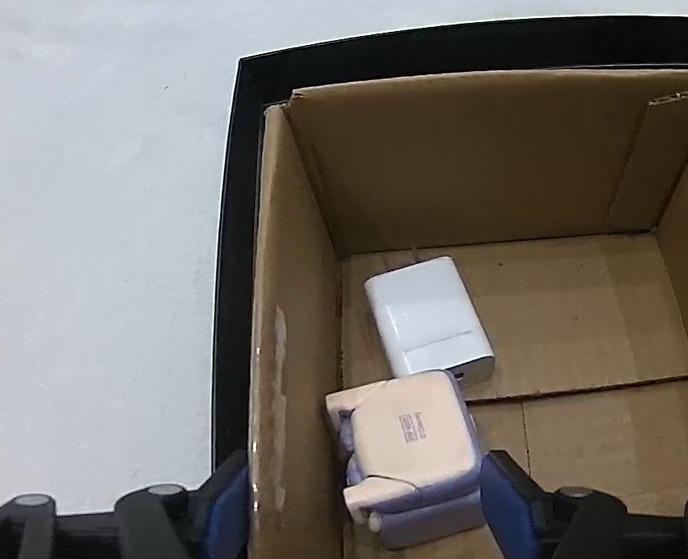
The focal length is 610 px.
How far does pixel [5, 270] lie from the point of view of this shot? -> I'd say 30.3 centimetres.
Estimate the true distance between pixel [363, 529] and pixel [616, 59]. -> Straight line: 26.5 centimetres.
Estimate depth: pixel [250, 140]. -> It's about 29.9 centimetres away.
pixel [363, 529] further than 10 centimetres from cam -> Yes
